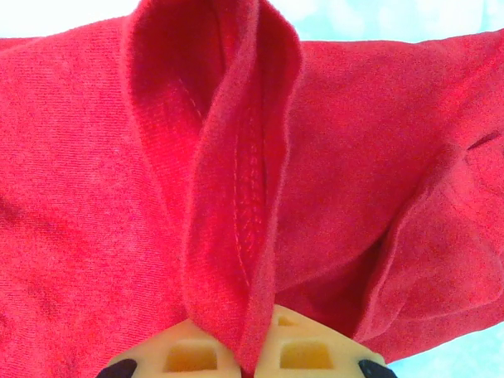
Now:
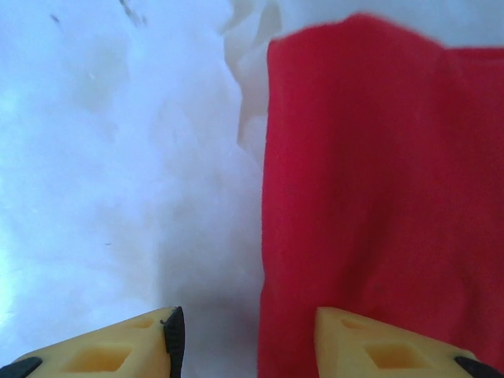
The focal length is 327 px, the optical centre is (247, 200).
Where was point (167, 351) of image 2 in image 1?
on the gripper
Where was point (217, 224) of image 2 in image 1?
out of view
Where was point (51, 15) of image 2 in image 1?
out of view
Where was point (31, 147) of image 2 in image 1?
out of view
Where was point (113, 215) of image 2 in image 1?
out of view
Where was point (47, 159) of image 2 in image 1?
out of view
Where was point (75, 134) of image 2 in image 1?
out of view
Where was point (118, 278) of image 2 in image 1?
out of view
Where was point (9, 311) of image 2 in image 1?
out of view
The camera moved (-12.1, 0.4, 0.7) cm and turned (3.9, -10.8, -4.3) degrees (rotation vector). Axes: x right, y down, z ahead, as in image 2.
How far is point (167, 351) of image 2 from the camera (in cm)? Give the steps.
In image 1: it moves with the camera, so can't triangulate
Depth by eye ≈ 7.9 cm
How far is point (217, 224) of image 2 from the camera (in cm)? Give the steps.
In image 1: out of view, so can't triangulate
Depth by eye ≈ 11.0 cm
